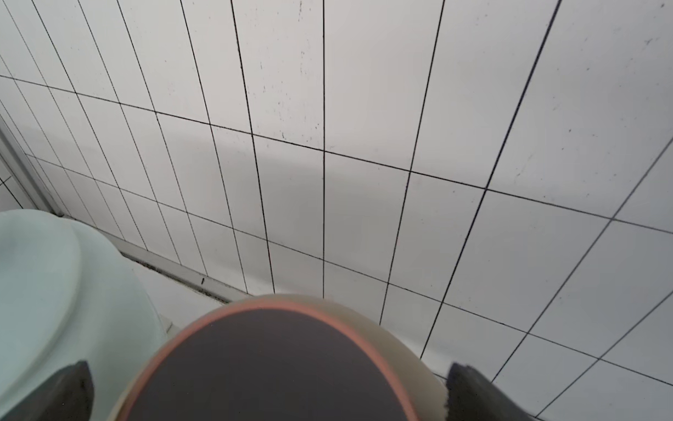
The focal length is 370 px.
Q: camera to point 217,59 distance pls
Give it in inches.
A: 12.9
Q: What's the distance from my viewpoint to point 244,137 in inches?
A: 15.2
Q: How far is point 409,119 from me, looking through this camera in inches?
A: 12.5
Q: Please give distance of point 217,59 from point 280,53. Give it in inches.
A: 2.7
